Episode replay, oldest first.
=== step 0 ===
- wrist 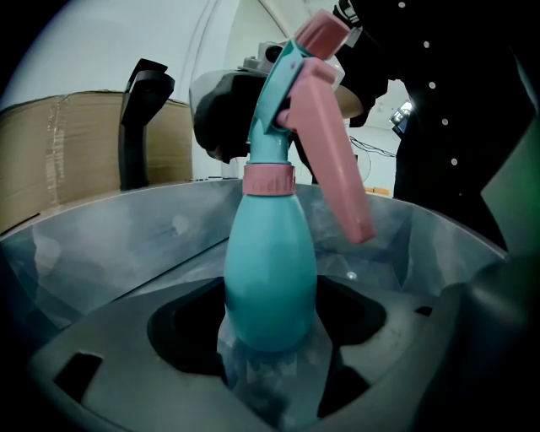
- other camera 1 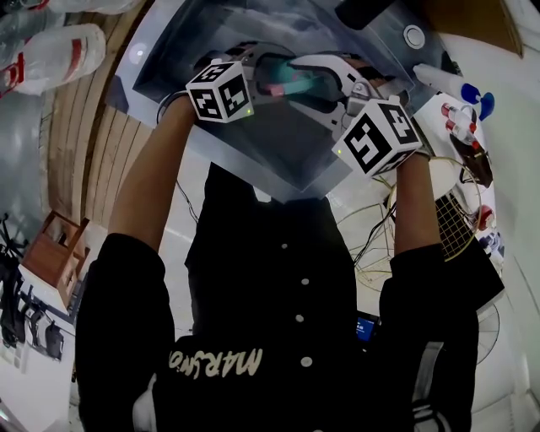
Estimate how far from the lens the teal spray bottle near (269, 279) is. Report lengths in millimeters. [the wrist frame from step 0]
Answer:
Roughly 59 millimetres.
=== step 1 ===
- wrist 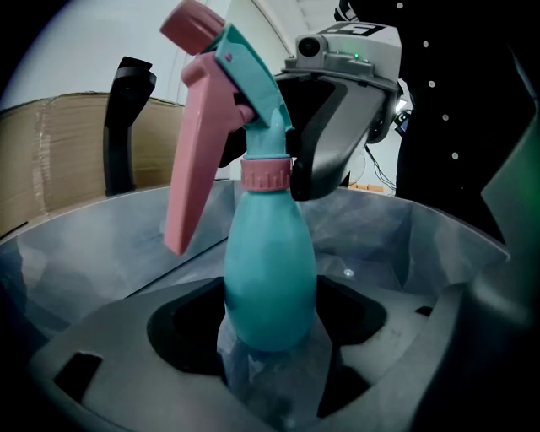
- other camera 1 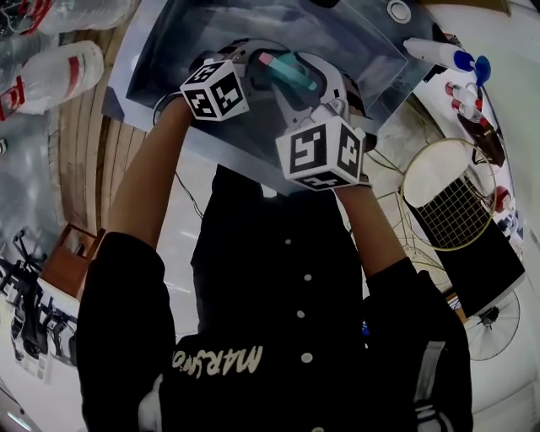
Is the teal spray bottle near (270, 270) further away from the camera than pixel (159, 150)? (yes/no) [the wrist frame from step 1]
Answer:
No.
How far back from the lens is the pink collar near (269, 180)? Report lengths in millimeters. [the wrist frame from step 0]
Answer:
Roughly 60 millimetres.
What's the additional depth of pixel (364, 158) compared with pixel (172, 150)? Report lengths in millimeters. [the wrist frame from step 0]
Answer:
Roughly 2081 millimetres.
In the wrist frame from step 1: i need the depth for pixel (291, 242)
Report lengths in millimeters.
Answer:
Roughly 60 millimetres.
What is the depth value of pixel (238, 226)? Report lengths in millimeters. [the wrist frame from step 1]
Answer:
Roughly 64 millimetres.
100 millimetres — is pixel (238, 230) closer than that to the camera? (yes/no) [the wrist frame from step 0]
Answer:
Yes.
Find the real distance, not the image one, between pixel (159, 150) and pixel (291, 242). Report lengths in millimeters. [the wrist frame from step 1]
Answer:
Roughly 346 millimetres.
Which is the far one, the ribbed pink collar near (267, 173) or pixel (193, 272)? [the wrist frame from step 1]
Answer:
Pixel (193, 272).
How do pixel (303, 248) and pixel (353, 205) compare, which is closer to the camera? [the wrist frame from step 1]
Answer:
Pixel (303, 248).
